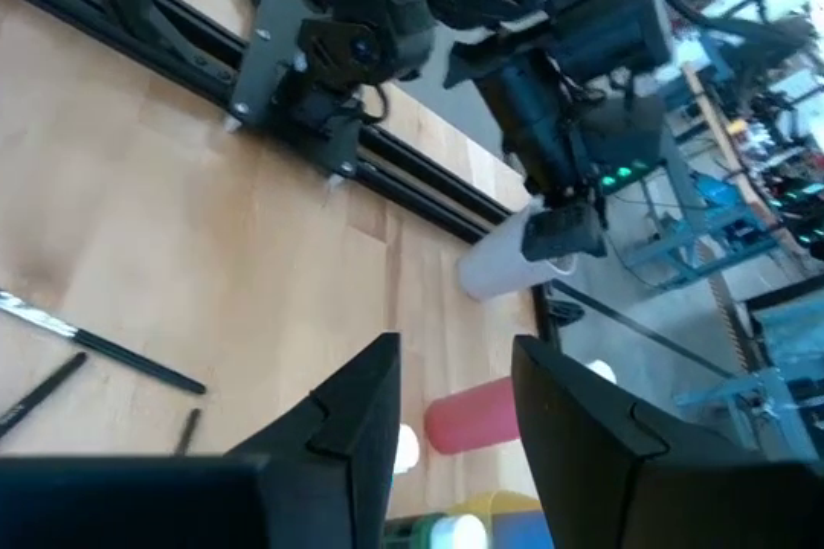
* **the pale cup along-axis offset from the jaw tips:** 15.4 in.
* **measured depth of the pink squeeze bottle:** 15.8 in.
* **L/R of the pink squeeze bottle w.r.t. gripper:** Right.
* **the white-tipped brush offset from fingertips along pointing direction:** 6.1 in.
